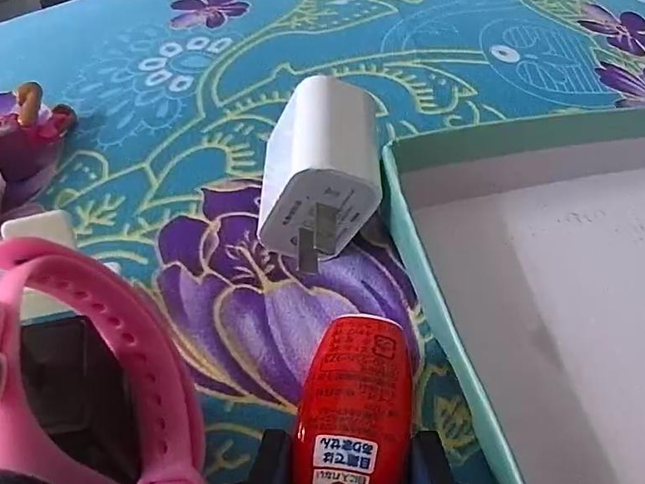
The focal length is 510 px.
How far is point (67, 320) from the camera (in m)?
0.10
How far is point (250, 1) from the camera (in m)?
0.24
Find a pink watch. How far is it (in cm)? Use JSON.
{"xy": [18, 461], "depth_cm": 6.4}
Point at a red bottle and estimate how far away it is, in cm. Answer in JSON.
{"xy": [351, 439], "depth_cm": 10.9}
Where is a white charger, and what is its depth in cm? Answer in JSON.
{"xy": [324, 176], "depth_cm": 13.3}
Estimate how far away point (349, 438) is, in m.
0.11
